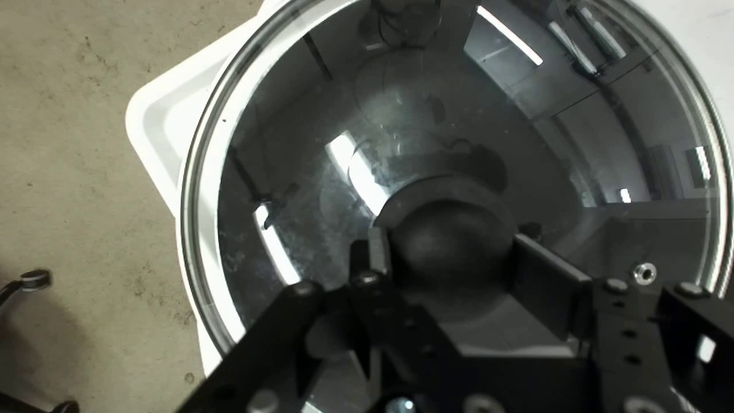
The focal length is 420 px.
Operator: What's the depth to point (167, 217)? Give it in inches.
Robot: 44.8 in
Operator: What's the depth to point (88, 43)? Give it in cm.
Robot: 107.0 cm
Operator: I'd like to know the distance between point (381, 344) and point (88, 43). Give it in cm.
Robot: 128.7 cm
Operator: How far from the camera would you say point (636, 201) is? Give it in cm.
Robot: 20.5 cm
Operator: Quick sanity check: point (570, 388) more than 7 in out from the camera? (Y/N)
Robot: N
